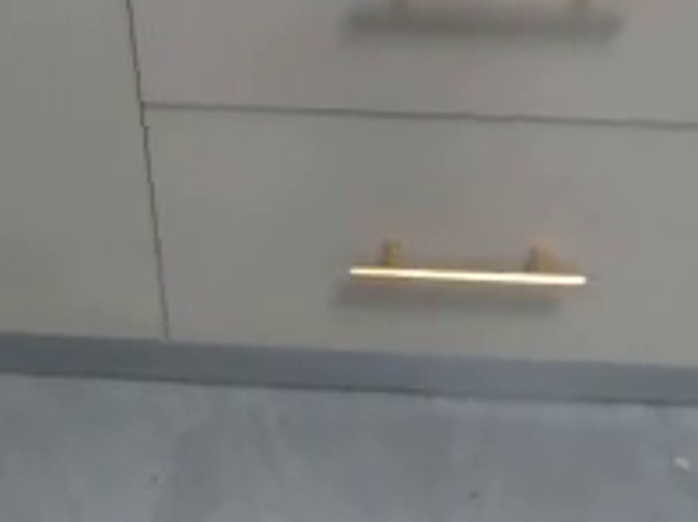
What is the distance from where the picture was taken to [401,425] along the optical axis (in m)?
0.842

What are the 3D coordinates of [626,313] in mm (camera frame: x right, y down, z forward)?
(198, 37, 839)

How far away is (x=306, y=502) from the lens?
2.618ft

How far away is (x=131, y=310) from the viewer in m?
0.851

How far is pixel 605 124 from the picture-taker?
27.55 inches

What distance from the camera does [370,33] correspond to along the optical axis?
2.148 ft

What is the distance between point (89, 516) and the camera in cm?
78.5

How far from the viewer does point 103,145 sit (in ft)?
2.385

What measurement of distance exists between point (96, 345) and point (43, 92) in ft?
0.825

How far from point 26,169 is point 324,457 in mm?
289

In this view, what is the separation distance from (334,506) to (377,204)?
210 mm

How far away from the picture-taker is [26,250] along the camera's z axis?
31.65 inches

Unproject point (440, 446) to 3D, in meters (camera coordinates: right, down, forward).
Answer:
(0.064, 0.131, 0.831)

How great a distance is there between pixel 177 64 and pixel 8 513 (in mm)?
337

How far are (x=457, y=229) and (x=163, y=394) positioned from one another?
0.257 m

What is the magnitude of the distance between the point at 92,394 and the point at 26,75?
0.272m

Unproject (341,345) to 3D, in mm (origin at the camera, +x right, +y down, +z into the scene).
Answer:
(-6, 62, 875)

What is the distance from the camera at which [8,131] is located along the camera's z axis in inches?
28.32
